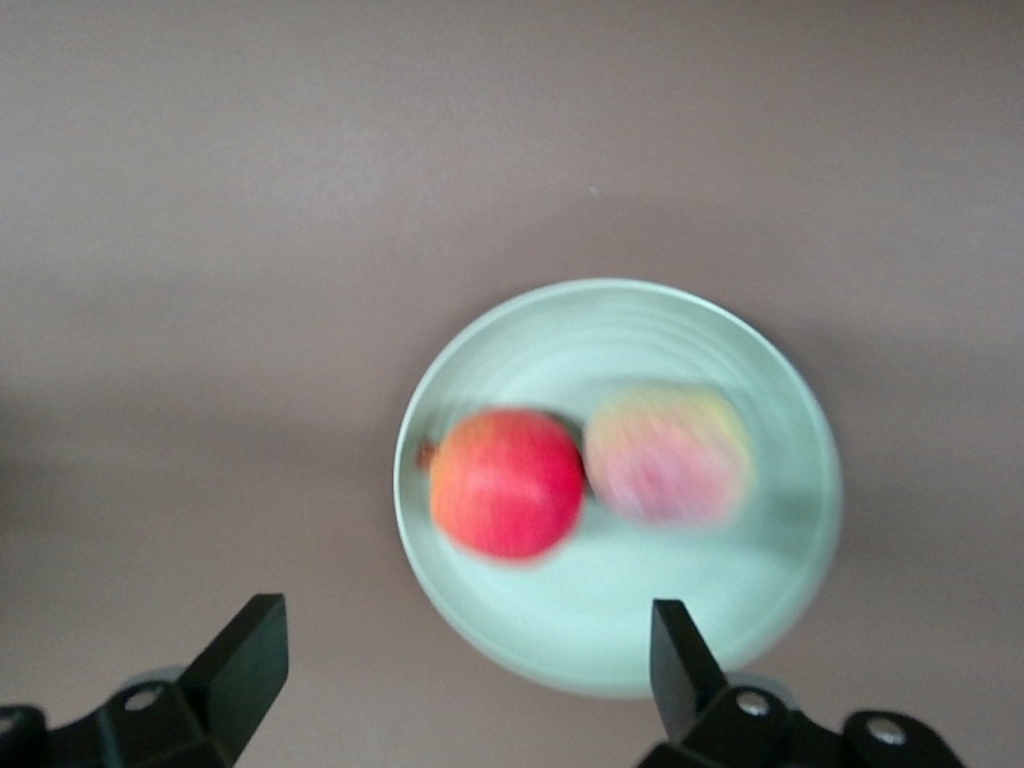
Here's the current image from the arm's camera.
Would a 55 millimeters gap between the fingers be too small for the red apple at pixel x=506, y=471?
yes
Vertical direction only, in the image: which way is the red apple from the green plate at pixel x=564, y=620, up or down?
up
